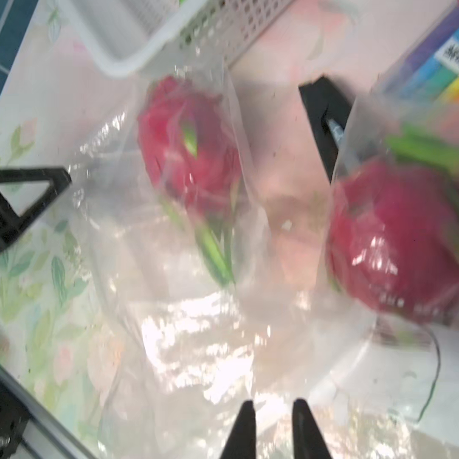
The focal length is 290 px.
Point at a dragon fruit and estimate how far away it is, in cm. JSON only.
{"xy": [400, 256], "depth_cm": 16.4}
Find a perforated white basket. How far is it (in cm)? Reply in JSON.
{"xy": [168, 26], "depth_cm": 25.0}
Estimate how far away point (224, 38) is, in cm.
30.9
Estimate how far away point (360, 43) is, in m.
0.293
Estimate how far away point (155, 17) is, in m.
0.400
